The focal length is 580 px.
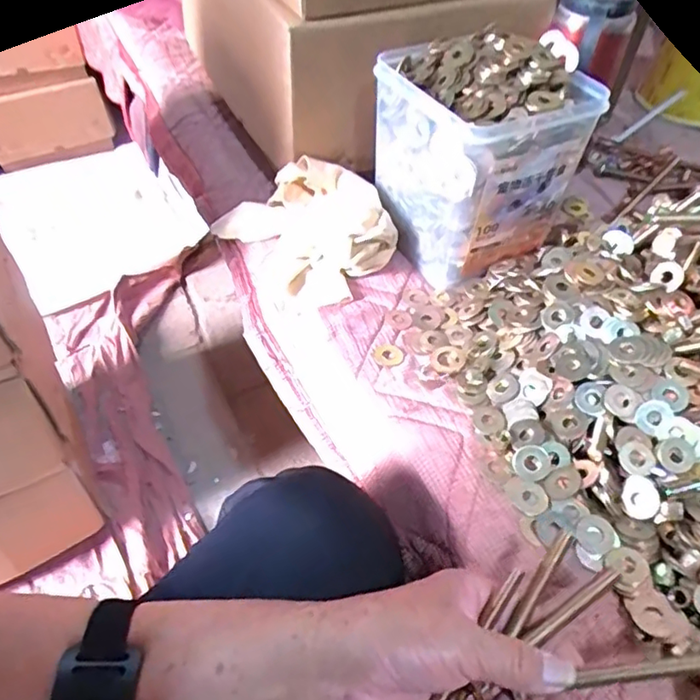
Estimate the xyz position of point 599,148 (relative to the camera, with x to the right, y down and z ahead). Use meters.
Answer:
(0.293, -0.237, 0.685)

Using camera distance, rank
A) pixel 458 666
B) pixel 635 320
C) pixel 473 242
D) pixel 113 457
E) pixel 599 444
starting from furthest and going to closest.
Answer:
1. pixel 113 457
2. pixel 473 242
3. pixel 635 320
4. pixel 599 444
5. pixel 458 666

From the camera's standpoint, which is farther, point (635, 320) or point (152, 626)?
point (635, 320)

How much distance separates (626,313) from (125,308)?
0.915m

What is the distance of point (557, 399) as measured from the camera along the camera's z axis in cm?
43.4

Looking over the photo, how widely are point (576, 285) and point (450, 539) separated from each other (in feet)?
0.751

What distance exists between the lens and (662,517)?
38.0 centimetres

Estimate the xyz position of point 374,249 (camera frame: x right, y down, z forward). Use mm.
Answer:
(22, -89, 520)

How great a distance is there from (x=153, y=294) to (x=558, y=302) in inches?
33.16

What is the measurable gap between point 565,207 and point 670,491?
354mm

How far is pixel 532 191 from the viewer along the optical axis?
0.492 meters

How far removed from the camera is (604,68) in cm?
57.8

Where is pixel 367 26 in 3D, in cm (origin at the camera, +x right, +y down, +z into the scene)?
(1.5, -28.6, 51.5)

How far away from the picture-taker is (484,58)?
0.486m

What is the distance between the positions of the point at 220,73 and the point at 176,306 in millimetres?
528

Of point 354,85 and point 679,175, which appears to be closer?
point 354,85

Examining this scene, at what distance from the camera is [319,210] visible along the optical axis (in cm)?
55.7

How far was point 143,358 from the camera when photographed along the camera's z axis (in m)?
1.028

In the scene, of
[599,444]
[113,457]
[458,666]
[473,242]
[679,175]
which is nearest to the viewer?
[458,666]

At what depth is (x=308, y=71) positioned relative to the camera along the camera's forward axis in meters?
0.497

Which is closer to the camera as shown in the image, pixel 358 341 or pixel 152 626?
pixel 152 626

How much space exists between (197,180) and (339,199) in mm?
203

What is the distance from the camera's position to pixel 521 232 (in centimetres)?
52.9
